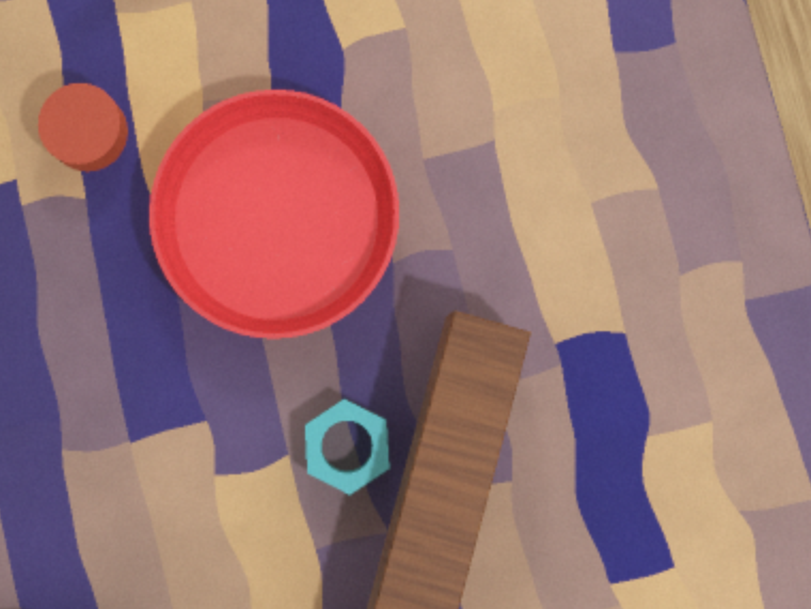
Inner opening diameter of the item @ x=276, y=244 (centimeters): 11.5
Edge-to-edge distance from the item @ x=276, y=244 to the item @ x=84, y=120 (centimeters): 2.4
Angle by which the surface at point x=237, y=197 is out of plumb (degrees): 90
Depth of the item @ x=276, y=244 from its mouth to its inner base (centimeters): 2.3
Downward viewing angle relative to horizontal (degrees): 86
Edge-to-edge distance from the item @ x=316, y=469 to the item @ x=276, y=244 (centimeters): 3.5
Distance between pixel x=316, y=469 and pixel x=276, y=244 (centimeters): 11.1
